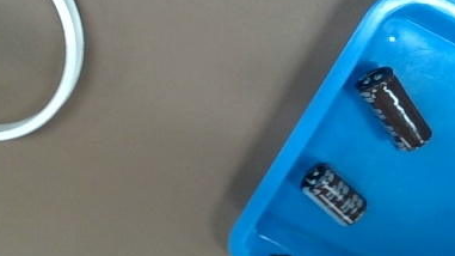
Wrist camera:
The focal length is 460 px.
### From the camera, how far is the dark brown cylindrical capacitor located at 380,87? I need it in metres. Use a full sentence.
From the lens, the dark brown cylindrical capacitor located at 380,87 is about 0.335 m away.

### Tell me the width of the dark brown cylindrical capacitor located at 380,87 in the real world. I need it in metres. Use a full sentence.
The width of the dark brown cylindrical capacitor located at 380,87 is 0.025 m.

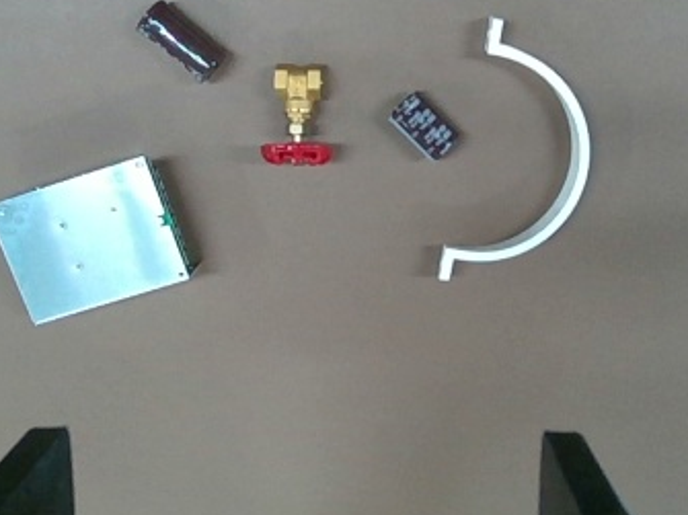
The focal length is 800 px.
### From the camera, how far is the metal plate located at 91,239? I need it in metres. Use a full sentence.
From the lens, the metal plate located at 91,239 is about 0.592 m away.

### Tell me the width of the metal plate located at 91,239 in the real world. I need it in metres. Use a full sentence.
The width of the metal plate located at 91,239 is 0.132 m.

